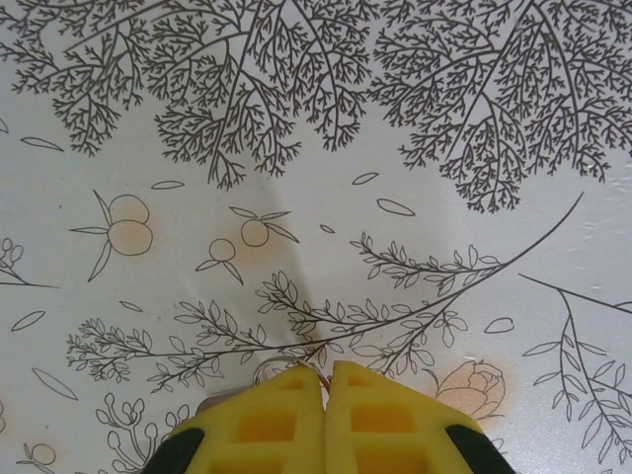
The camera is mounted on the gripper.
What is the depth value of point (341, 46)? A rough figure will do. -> 8 cm
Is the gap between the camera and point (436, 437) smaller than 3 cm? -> no
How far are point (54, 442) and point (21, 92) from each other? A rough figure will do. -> 9 cm
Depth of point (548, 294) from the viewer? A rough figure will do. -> 9 cm
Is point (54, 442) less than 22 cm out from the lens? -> yes
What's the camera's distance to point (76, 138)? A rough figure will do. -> 9 cm
